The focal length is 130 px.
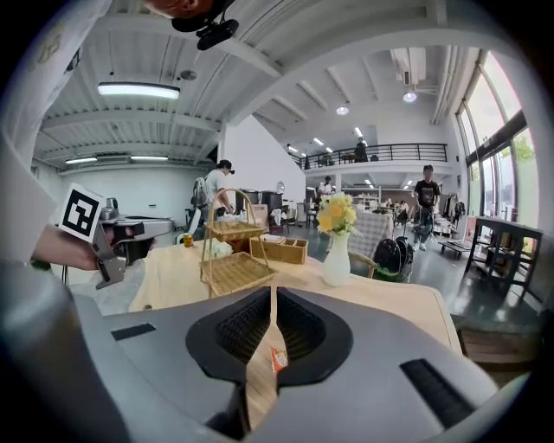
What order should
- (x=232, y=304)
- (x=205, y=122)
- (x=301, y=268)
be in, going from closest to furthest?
(x=232, y=304) < (x=301, y=268) < (x=205, y=122)

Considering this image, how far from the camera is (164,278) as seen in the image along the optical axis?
41.8 centimetres

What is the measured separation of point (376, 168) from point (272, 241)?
6.30 m

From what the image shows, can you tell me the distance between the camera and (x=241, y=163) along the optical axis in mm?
2815

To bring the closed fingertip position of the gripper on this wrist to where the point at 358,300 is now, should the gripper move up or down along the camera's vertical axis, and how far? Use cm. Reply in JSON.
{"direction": "down", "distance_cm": 19.7}

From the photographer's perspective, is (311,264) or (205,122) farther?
(205,122)

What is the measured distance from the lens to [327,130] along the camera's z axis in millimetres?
5294

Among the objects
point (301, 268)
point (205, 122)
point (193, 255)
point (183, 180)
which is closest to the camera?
point (301, 268)

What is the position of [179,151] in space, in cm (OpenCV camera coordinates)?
(-295.9, -219.9, 327.0)

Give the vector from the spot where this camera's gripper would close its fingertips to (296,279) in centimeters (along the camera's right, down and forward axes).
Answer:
(9.3, 17.4, 37.9)

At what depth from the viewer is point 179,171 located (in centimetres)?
409.3

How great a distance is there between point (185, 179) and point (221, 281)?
532.3 centimetres

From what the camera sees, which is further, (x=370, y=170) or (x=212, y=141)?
(x=370, y=170)

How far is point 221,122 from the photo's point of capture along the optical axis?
234.6cm

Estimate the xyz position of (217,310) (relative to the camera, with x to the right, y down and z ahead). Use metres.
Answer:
(-0.033, 0.051, 0.064)

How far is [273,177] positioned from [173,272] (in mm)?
3815

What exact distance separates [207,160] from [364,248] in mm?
5034

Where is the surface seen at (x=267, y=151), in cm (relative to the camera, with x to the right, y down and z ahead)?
(-19.7, -212.6, 367.2)

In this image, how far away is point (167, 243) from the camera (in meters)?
2.86

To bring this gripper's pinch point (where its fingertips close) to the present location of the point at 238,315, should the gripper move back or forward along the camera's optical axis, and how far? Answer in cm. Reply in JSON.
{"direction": "back", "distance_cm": 4.2}

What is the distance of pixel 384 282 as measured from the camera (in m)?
0.41

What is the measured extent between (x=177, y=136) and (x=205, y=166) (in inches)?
70.67

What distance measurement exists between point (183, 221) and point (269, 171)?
3.69 m

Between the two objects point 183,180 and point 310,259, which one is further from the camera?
point 183,180

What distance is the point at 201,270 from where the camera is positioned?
439mm

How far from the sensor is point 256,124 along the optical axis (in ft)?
10.70

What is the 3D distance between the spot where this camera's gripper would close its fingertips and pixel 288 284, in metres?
0.40
